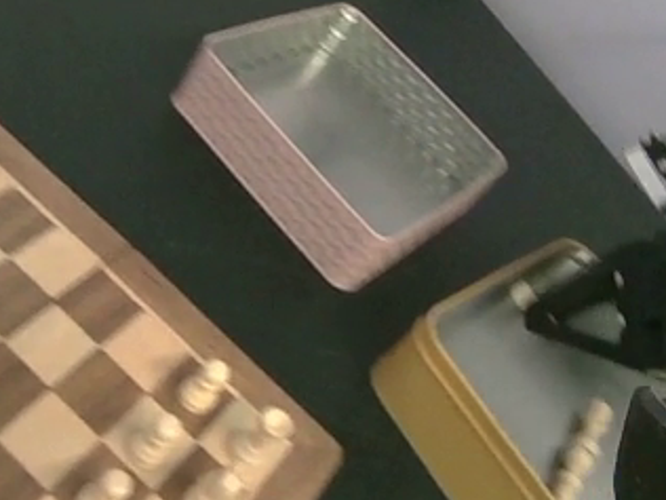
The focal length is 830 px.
what is distance of point 500,456 to the camera Answer: approx. 16.5 inches
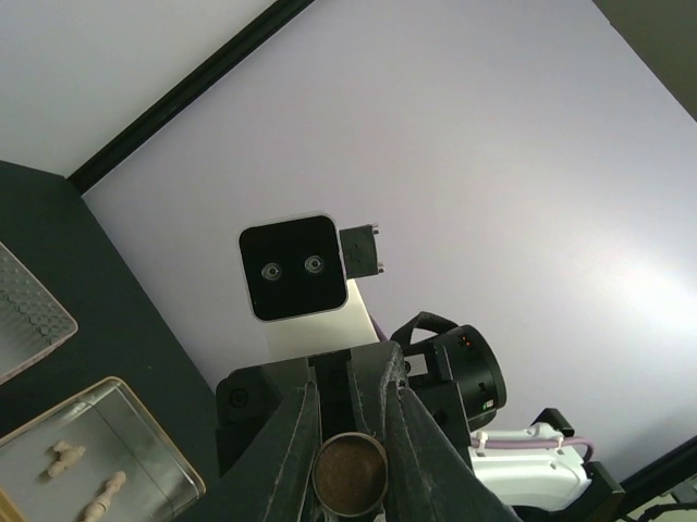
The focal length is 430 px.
what is distance of point 651,123 to the camera Answer: approx. 28.7 inches
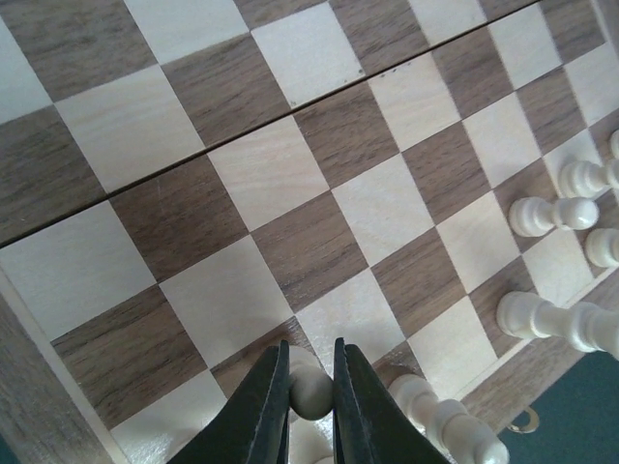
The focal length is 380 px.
what is distance of point 98,393 to the camera Answer: approx. 4.1 inches
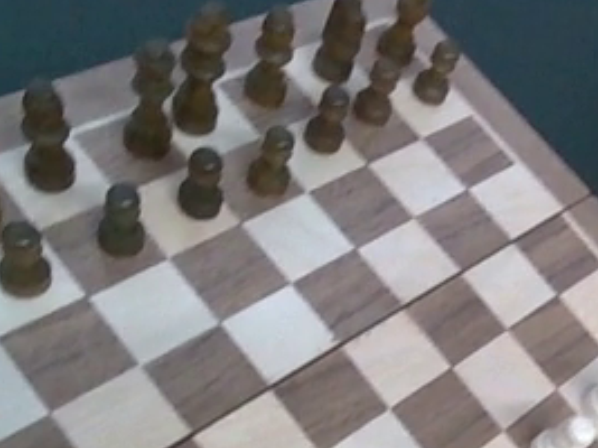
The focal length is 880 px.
what is distance of point 518,290 to the camera Answer: approx. 13.3 inches
